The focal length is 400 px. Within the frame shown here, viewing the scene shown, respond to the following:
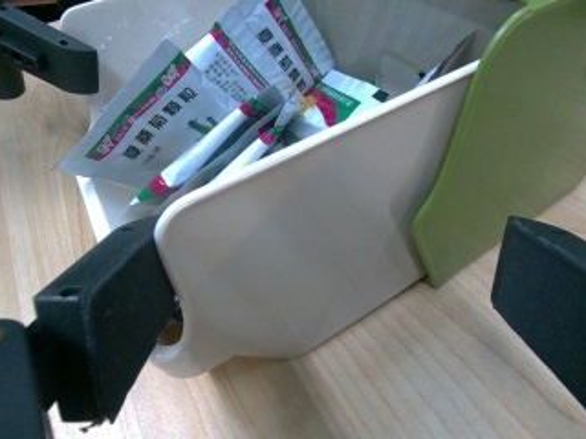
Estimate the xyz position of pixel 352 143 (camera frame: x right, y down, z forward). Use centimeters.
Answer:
(1.3, -1.7, 8.9)

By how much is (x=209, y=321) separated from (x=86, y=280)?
42 millimetres

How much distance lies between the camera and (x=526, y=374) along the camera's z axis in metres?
0.16

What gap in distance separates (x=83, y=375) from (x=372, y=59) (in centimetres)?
19.0

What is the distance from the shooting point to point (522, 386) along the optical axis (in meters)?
0.16

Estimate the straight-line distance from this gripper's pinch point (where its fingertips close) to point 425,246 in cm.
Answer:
5.1

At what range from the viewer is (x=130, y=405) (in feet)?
0.53

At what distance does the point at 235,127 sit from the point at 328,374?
4.27 inches

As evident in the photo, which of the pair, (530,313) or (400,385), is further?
(400,385)

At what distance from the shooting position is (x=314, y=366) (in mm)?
169

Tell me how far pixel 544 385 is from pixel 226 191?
0.16 m

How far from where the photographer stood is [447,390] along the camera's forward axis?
158mm

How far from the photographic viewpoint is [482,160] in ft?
0.42

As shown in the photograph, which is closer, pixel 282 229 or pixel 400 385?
pixel 282 229

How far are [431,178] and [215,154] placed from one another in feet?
0.26

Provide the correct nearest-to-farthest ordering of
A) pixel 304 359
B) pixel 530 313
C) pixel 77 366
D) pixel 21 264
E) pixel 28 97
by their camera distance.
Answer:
pixel 77 366, pixel 530 313, pixel 304 359, pixel 21 264, pixel 28 97

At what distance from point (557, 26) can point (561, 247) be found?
0.07 meters

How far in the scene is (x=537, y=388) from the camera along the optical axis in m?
0.16

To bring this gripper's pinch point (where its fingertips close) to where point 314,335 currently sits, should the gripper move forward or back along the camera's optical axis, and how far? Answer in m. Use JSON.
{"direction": "forward", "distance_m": 0.050}

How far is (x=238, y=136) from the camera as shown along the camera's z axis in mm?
158

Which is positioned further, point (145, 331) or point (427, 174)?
point (427, 174)

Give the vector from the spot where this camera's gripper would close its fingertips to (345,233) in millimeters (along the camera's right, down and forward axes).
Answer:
(6, -5, 2)

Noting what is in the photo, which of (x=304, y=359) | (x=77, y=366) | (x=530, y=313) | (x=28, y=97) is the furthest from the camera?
(x=28, y=97)

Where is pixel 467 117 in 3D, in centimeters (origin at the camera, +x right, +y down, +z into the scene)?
(4.8, -2.8, 10.8)

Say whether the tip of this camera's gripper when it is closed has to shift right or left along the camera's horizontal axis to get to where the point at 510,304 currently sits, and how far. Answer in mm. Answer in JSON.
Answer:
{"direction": "right", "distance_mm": 42}

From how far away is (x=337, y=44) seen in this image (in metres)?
0.21

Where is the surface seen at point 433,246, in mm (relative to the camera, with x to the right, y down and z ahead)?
(53, 10, 150)
